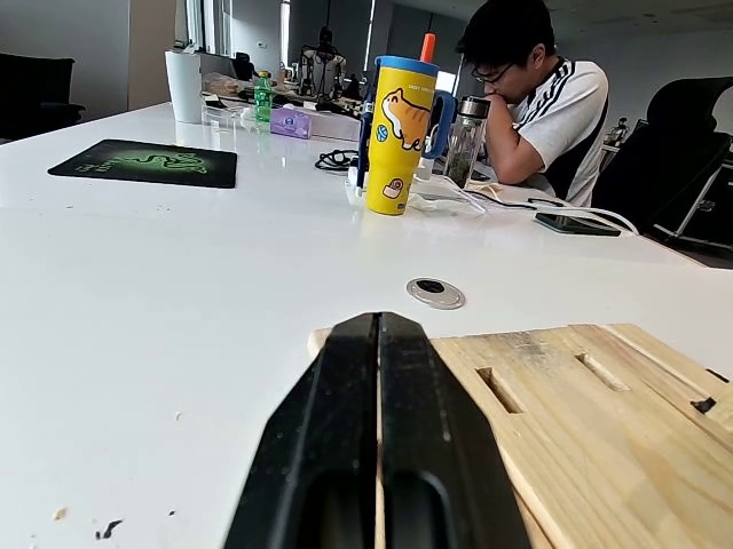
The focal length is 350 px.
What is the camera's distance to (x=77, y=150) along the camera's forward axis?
573 millimetres

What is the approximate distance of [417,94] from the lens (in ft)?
1.54

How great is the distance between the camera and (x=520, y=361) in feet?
0.75

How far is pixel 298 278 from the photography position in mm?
330

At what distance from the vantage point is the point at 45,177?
449 millimetres

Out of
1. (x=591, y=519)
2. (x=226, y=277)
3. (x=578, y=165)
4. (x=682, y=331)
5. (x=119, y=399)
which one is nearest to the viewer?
(x=591, y=519)

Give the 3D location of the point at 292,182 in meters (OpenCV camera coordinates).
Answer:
(-0.146, -0.210, 0.623)

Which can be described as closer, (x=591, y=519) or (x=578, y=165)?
(x=591, y=519)

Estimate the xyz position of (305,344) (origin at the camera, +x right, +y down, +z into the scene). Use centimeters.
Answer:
(-4.9, 3.3, 24.8)

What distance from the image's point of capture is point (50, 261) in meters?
0.29

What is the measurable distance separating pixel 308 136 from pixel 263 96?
0.27 meters

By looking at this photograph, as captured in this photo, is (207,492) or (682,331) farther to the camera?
(682,331)

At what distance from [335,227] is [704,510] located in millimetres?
418

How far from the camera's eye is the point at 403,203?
56.0 centimetres

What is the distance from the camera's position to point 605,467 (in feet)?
0.55

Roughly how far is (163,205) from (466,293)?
0.38 metres

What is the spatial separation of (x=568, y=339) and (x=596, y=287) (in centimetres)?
21.3

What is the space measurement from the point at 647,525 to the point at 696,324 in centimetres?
35.3

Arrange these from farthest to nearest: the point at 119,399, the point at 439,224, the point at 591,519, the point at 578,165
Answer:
1. the point at 578,165
2. the point at 439,224
3. the point at 119,399
4. the point at 591,519

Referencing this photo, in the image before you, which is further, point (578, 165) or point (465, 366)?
point (578, 165)

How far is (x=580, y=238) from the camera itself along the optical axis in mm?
609

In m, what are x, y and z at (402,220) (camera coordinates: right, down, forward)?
(0.045, -0.123, 0.537)

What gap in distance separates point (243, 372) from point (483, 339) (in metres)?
0.16
